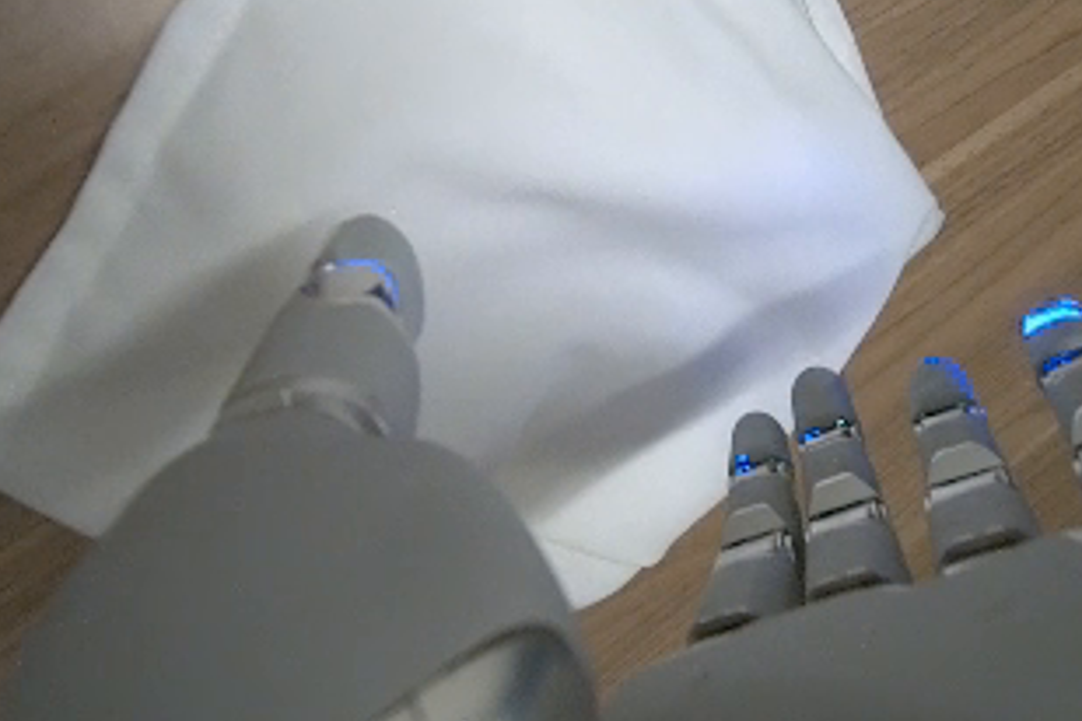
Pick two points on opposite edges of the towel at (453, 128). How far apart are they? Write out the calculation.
Actual span ≈ 22.2 cm
Opposite edges: (139, 84), (933, 196)
Span in the image = √((933 - 139)² + (196 - 84)²) = 802 px
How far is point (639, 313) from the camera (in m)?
0.226
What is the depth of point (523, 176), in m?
0.198
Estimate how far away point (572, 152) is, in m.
0.200
